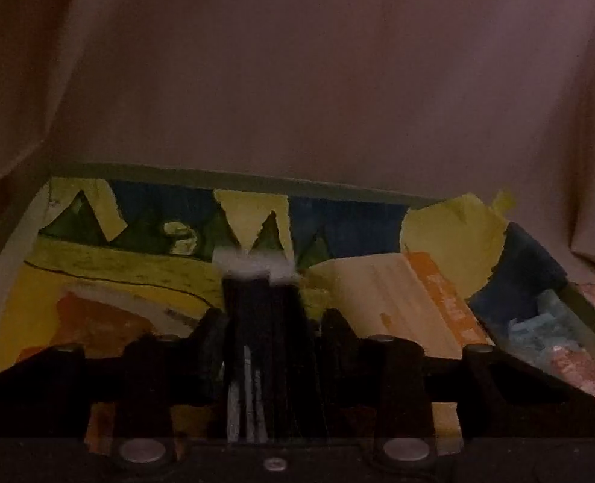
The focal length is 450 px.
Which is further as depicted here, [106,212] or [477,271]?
[477,271]

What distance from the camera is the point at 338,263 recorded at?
0.690 ft

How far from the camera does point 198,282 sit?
0.839 ft

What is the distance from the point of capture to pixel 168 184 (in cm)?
30.5

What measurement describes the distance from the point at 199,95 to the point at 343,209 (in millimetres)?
140

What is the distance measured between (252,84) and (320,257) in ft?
0.460

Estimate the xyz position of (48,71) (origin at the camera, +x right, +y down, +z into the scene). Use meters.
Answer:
(-0.139, -0.094, 0.212)

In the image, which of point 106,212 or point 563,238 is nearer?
point 106,212

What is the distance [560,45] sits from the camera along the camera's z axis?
36.8cm

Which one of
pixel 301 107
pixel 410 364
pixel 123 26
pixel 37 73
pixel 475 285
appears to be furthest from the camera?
pixel 301 107

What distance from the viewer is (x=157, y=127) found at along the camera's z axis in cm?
31.9

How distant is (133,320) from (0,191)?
0.148 meters

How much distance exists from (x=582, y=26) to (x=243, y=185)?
39.5 cm

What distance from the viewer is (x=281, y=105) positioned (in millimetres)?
337

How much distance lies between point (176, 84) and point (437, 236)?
230mm

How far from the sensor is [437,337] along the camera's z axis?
6.49 inches

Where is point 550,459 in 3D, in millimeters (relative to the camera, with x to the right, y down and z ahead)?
(38, 33, 54)

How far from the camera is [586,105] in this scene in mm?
455

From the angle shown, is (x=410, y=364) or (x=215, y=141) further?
(x=215, y=141)

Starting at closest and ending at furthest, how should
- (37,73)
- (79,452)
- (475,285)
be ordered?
1. (79,452)
2. (37,73)
3. (475,285)

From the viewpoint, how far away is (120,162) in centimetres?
31.2

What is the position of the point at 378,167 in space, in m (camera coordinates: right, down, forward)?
(0.069, -0.062, 0.376)

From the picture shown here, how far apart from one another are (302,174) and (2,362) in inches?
10.51
